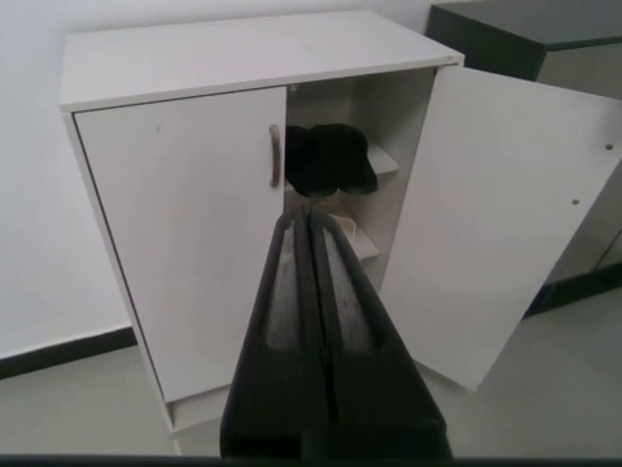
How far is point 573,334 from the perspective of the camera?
3.922 feet

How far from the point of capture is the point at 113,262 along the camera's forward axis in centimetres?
51.8

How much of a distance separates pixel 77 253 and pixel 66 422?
1.250ft

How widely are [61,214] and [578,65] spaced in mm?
878

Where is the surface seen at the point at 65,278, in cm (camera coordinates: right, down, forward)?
(-50.6, 9.2, 83.1)

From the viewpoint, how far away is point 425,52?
0.553 meters

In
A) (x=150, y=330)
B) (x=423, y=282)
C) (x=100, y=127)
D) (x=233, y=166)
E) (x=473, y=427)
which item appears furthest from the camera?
(x=473, y=427)

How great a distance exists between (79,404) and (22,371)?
16.7 cm

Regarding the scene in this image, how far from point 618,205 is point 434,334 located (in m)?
0.534

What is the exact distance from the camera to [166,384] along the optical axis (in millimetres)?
736

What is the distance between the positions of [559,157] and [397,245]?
28.4cm

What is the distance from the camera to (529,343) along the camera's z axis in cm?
116.0

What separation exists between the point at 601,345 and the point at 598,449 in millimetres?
308

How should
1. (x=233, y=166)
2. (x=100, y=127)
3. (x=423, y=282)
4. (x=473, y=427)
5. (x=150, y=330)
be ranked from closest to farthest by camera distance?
(x=100, y=127) < (x=233, y=166) < (x=150, y=330) < (x=423, y=282) < (x=473, y=427)

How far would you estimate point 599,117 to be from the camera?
50.6 cm

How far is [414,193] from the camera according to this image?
0.689 m

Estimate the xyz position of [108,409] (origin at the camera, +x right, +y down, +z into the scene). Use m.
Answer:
(-0.450, 0.390, 0.898)

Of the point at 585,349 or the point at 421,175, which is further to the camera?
the point at 585,349

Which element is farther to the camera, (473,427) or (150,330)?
(473,427)

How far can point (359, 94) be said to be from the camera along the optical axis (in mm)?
809

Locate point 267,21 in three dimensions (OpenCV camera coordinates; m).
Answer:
(-0.068, -0.329, 0.656)

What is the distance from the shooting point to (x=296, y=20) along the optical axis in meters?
0.662

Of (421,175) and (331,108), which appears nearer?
(421,175)
